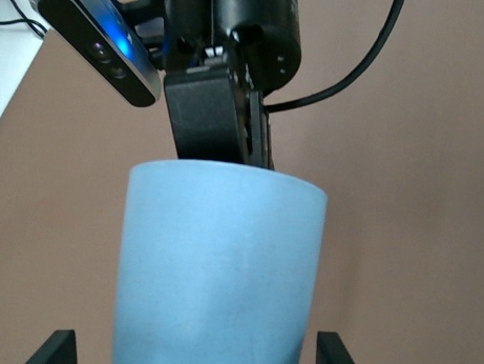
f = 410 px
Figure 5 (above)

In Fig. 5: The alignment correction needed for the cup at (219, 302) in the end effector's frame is 0.9 cm right and 2.8 cm up.
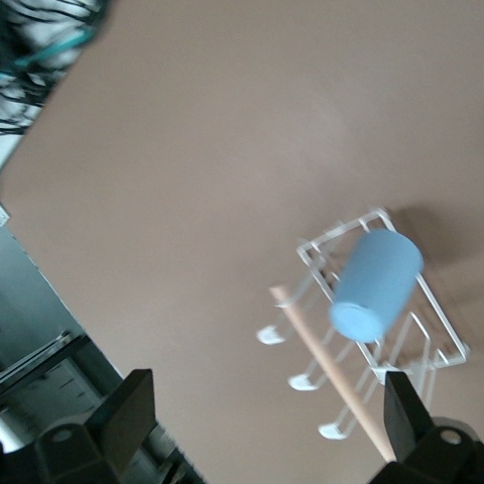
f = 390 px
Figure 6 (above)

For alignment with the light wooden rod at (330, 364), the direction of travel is right.
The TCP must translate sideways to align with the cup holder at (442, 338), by 20.7 cm right.
